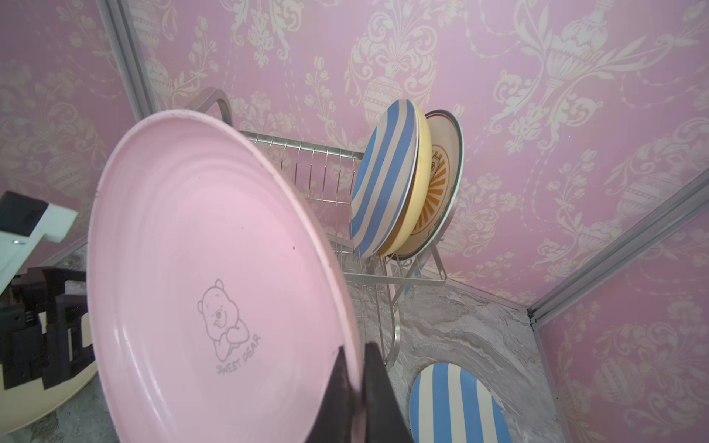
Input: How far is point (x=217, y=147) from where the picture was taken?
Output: Close to 116 mm.
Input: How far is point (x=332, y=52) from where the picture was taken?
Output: Close to 492 mm.
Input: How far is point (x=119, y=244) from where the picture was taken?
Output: Close to 158 mm.
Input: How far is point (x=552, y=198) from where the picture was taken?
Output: Close to 547 mm.
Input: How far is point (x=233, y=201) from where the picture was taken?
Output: Close to 125 mm.
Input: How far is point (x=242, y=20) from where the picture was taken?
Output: Close to 500 mm.
